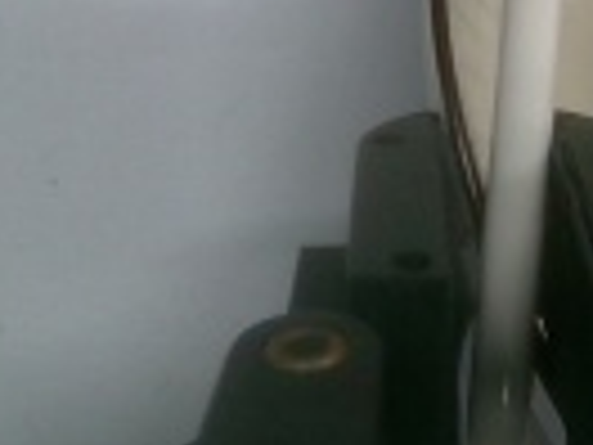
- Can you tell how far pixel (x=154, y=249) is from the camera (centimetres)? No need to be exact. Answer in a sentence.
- In camera coordinates, pixel (x=154, y=249) has a depth of 12 cm.
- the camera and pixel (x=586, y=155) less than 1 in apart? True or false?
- False
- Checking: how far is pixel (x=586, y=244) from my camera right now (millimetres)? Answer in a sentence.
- In camera coordinates, pixel (x=586, y=244) has a depth of 78 mm.
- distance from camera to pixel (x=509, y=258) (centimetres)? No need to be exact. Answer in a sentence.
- Pixel (x=509, y=258) is at a depth of 9 cm.
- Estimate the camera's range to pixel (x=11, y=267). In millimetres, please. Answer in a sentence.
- The range from the camera to pixel (x=11, y=267) is 113 mm.
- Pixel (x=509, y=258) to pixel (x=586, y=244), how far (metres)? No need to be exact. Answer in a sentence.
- Pixel (x=586, y=244) lies at a distance from pixel (x=509, y=258) of about 0.01 m.
